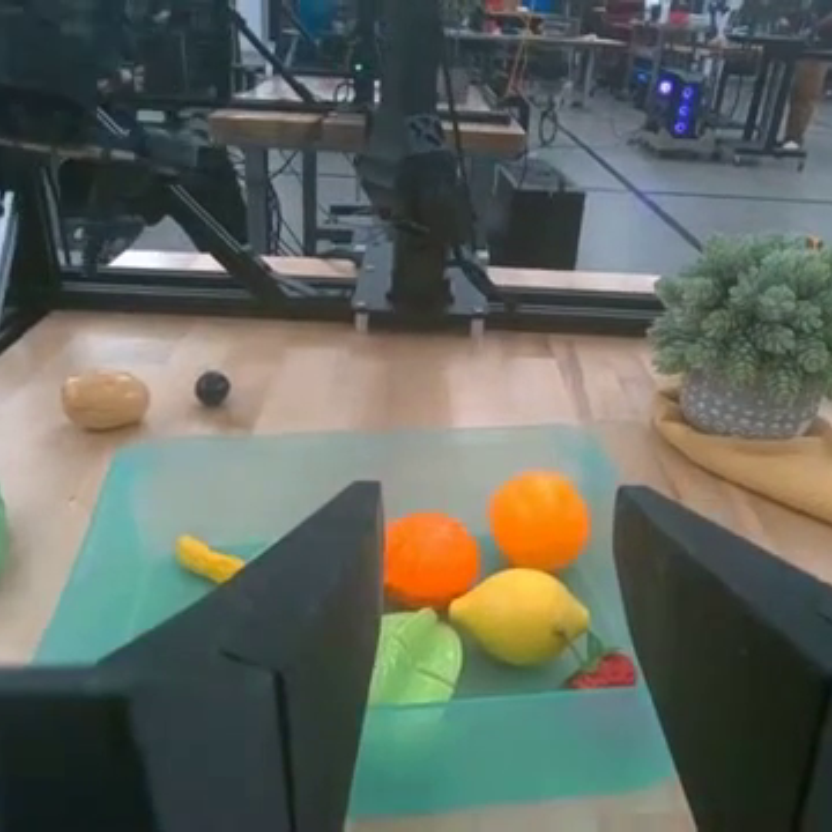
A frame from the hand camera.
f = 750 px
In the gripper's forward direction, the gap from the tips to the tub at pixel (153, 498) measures 0.255 m.
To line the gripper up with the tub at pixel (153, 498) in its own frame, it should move 0.155 m left and 0.125 m down.
